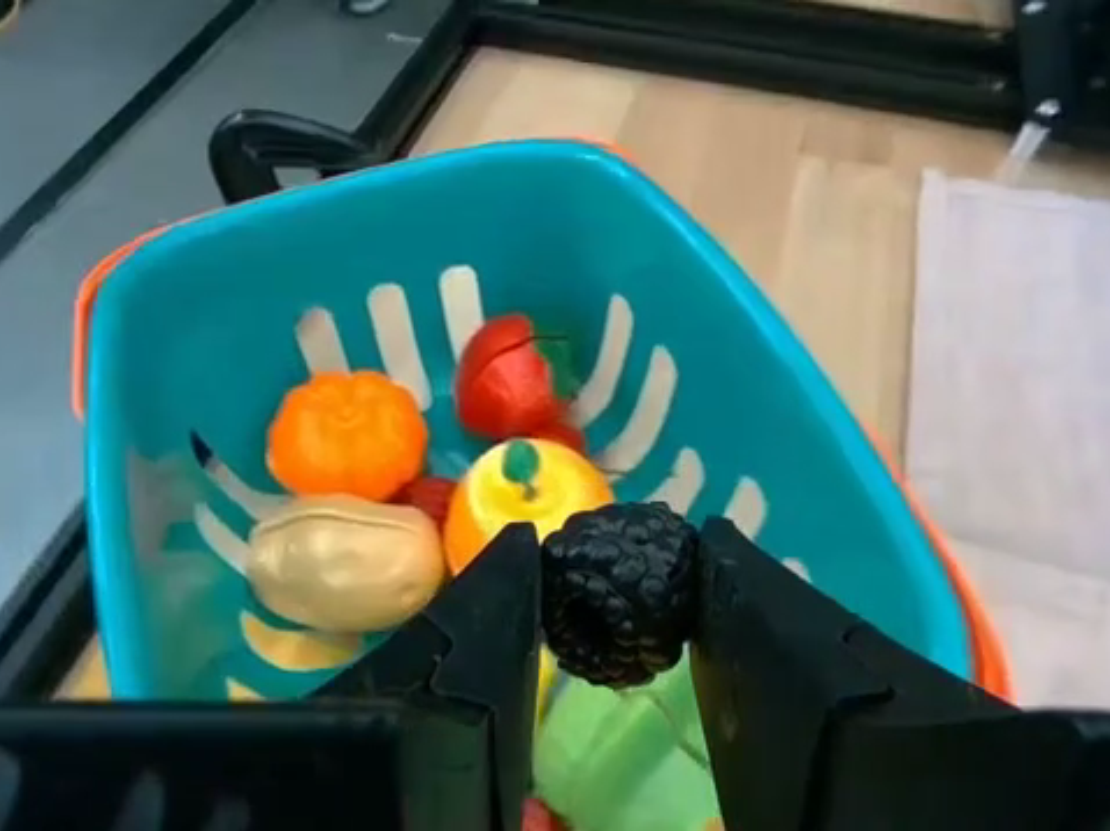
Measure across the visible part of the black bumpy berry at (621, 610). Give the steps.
True size ~ 2.4 cm
Edge pixels: (621, 504), (621, 688)
Apparent size = 688 - 504 = 184 px
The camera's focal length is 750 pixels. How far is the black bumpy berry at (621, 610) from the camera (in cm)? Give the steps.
Distance = focal length * true size / apparent size = 750 * 2.4 / 184 = 9.8 cm
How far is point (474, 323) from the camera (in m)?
0.28
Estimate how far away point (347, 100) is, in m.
1.84
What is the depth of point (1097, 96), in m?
0.37
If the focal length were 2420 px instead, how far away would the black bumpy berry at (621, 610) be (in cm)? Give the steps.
Distance = focal length * true size / apparent size = 2420 * 2.4 / 184 = 31.6 cm
